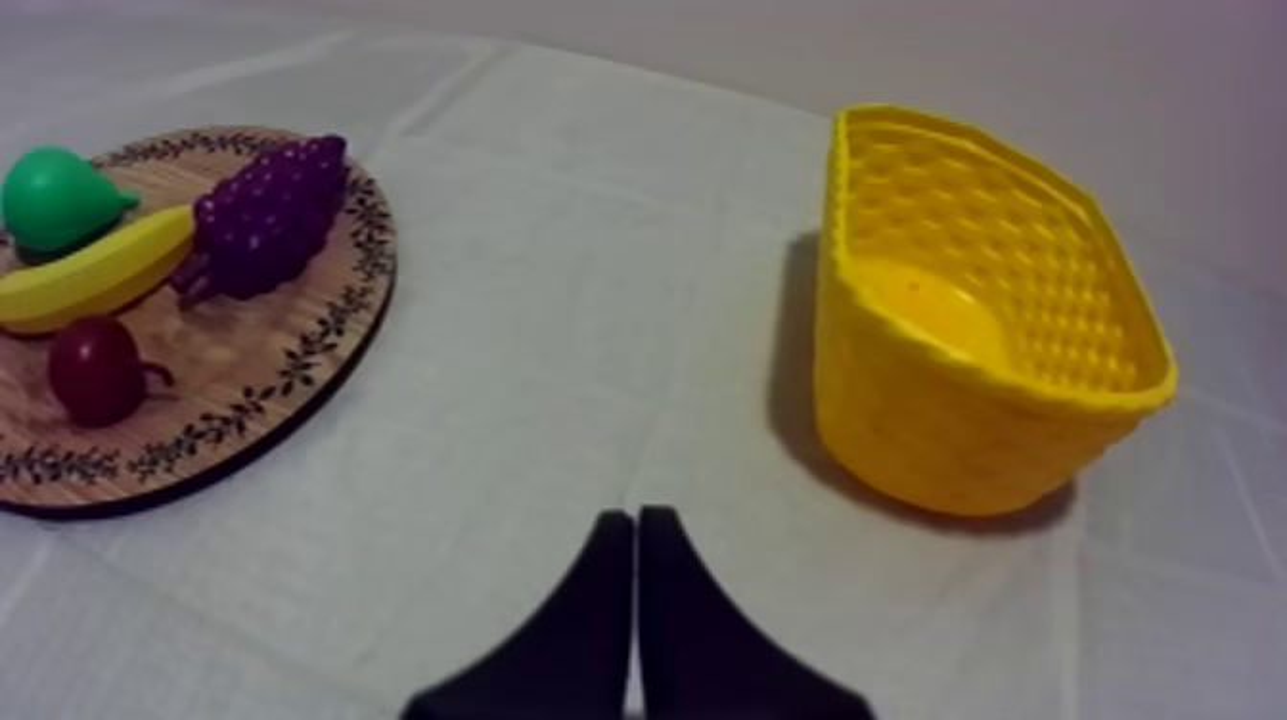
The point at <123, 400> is 0.015 m above the table.
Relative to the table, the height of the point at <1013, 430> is 0.079 m.
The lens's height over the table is 0.266 m.
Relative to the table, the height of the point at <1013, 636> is 0.000 m.
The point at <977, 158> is 0.092 m above the table.
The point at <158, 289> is 0.000 m above the table.
